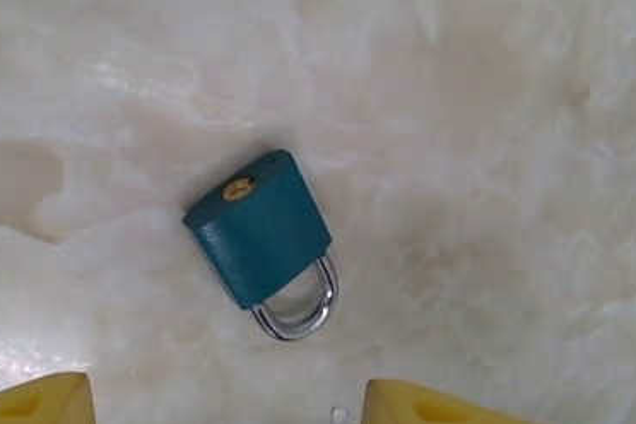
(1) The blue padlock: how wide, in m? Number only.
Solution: 0.036
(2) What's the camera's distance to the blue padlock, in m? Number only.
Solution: 0.193
